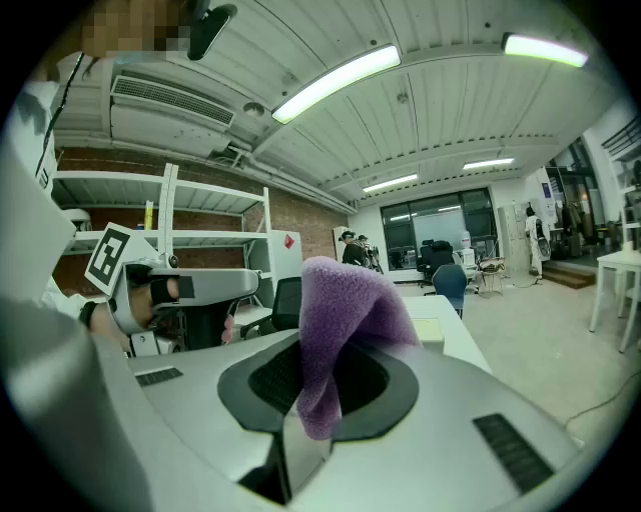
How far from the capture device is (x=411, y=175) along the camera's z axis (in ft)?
8.745

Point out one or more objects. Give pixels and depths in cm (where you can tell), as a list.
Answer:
- box (430, 330): 37.5 cm
- cloth (342, 320)

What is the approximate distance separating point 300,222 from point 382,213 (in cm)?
321.2

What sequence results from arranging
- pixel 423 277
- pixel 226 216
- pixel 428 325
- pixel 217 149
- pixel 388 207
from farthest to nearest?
pixel 388 207 → pixel 423 277 → pixel 226 216 → pixel 217 149 → pixel 428 325

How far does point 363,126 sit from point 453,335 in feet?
8.595

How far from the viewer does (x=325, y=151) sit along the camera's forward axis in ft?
7.602

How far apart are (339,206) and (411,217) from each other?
7.938 ft

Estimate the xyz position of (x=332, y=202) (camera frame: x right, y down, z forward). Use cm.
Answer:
(24.1, -137.6, 383.6)

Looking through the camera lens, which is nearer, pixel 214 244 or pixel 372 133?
pixel 214 244

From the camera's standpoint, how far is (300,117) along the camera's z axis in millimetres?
1380

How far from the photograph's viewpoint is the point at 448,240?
374.9 centimetres

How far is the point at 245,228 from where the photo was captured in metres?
2.035

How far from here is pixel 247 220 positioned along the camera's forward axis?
2.163m

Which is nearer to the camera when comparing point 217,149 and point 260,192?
point 217,149

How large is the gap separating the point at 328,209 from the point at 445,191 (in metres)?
3.623

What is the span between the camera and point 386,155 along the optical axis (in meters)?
2.561

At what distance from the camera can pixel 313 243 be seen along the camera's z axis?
3.494 meters

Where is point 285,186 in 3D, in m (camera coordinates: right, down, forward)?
(-0.697, -1.296, 2.675)
